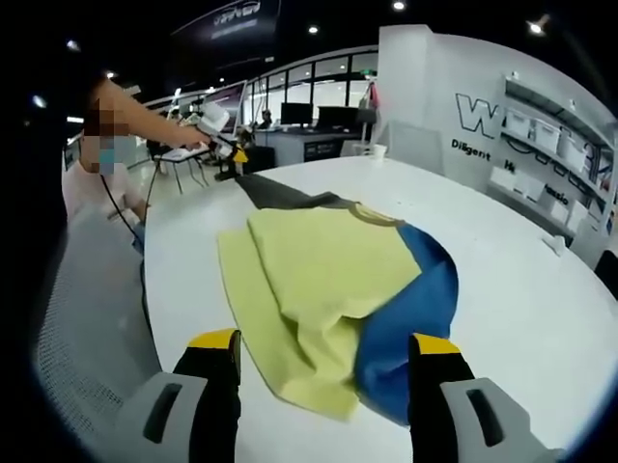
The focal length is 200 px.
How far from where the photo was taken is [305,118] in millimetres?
2707

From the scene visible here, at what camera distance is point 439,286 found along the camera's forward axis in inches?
9.27

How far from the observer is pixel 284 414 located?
0.132 m

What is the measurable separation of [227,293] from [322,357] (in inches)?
5.94

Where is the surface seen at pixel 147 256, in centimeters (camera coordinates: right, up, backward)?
(-33.8, -2.9, -29.0)

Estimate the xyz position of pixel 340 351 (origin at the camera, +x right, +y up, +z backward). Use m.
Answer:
(0.019, -0.110, -0.181)

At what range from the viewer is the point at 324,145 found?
7.394 ft

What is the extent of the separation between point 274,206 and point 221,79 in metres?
7.106

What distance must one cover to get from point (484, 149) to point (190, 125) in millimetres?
2728

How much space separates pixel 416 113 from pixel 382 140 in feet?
2.028

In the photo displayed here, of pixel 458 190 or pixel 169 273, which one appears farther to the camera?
pixel 458 190

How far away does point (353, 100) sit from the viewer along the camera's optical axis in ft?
10.260

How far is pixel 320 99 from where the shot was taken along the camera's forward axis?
11.915 ft

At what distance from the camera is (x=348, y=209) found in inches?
17.64

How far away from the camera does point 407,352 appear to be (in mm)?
173

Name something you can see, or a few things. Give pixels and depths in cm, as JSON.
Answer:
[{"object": "garment", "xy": [318, 270], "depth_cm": 28.1}, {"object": "dark template", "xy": [280, 194], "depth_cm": 51.5}]

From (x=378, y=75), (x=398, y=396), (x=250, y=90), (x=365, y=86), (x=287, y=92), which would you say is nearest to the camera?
(x=398, y=396)

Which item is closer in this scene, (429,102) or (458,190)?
(458,190)
